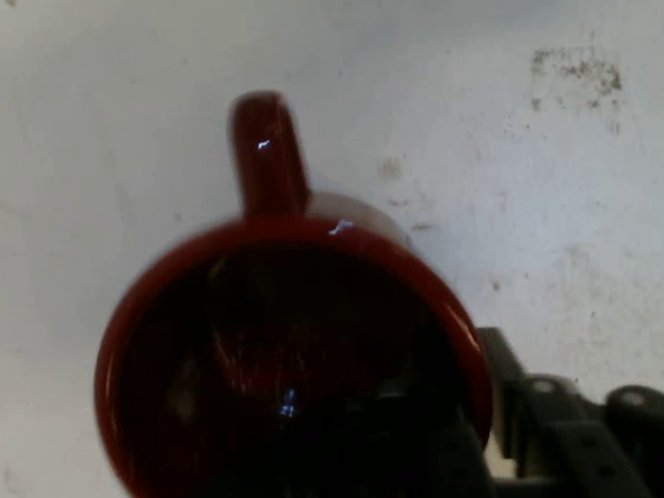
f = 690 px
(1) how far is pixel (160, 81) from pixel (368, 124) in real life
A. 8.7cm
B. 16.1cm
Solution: A.
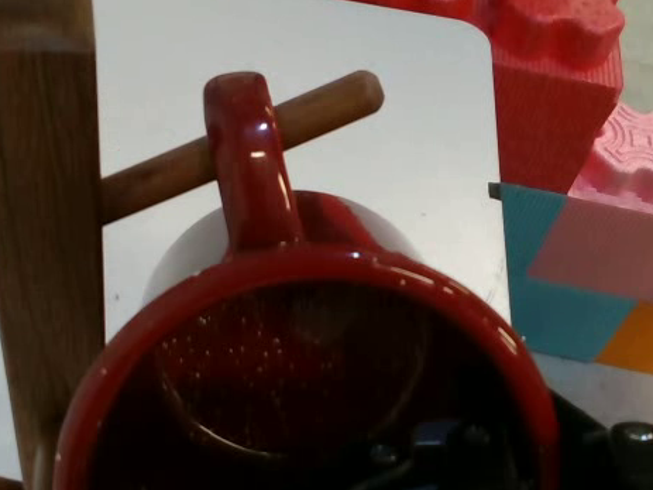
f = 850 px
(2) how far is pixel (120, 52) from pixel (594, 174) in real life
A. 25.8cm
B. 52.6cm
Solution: B.
